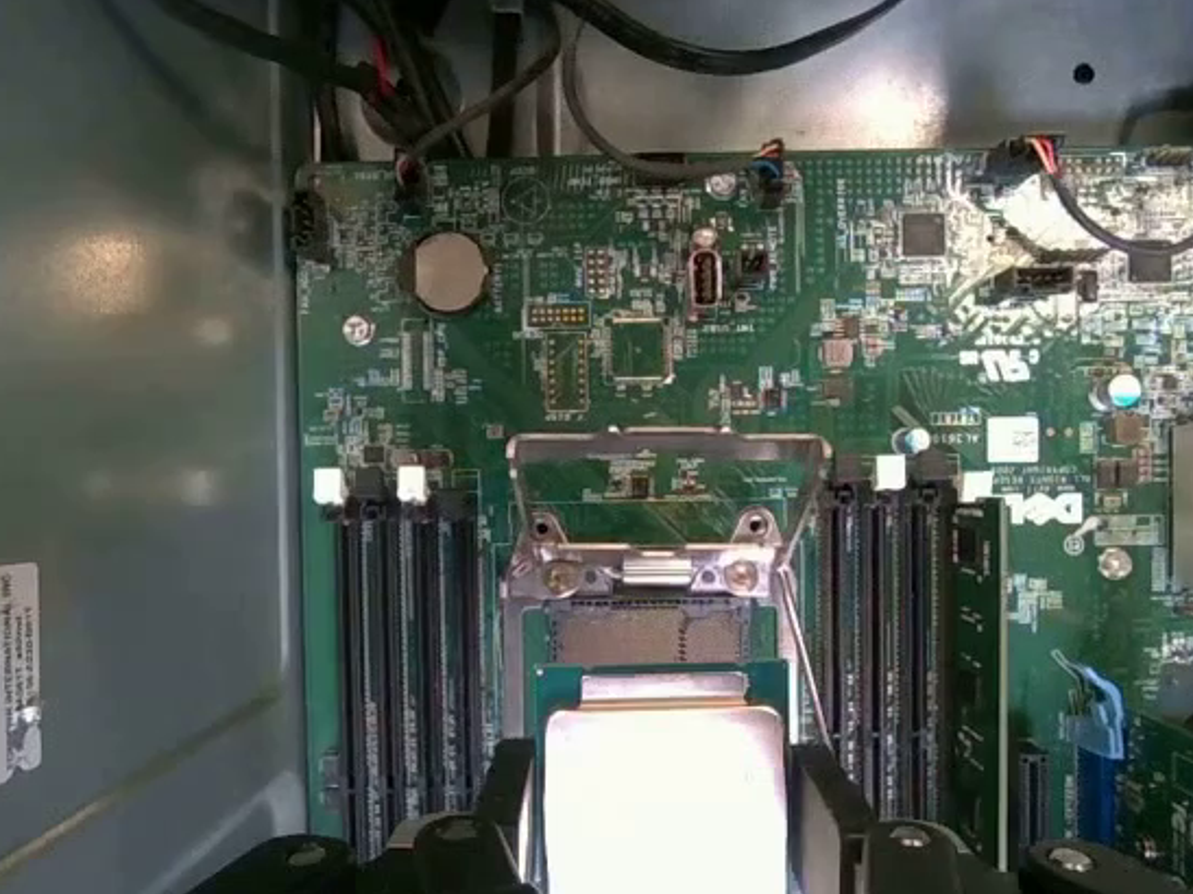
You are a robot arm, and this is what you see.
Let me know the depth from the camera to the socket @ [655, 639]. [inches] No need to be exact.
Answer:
Around 9 inches
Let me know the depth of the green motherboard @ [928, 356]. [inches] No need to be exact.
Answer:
Around 9 inches
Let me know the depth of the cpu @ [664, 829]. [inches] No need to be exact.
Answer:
Around 5 inches
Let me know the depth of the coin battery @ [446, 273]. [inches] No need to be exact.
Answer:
Around 9 inches
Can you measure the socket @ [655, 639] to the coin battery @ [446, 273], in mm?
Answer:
Around 108 millimetres
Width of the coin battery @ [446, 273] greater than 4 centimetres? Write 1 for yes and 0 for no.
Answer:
0
